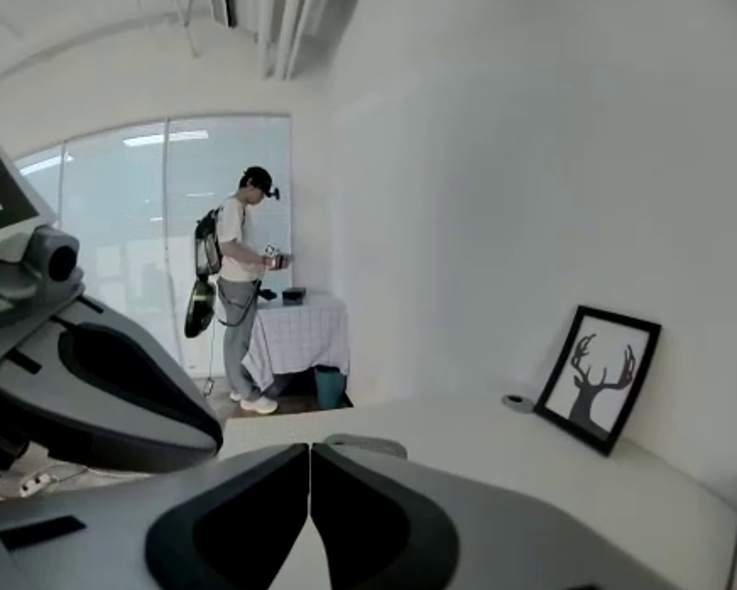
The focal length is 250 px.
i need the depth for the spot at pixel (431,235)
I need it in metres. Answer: Depth: 0.854 metres.
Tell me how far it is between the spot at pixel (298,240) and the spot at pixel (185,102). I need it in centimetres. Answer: I'd say 161.3 centimetres.
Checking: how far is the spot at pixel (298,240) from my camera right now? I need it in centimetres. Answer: Around 207.0 centimetres.
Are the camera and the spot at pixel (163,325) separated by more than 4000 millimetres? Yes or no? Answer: No
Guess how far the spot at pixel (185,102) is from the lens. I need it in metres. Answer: Approximately 1.582 metres.
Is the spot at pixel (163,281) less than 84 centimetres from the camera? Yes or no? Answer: No
